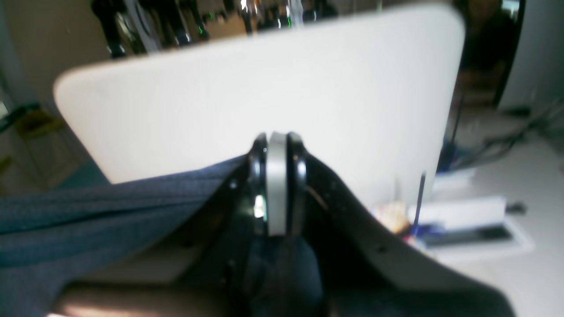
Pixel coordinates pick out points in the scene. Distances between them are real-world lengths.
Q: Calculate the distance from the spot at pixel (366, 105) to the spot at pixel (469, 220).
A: It comes to 38 cm.
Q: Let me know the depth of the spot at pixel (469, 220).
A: I'd say 54 cm.
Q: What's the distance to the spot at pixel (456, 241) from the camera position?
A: 51 cm.
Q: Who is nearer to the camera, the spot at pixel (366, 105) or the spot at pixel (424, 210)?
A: It's the spot at pixel (366, 105).
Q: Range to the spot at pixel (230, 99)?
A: That's 43 cm.
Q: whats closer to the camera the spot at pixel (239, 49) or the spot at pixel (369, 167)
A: Looks like the spot at pixel (239, 49).
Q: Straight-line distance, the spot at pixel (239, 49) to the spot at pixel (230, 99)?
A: About 8 cm apart.
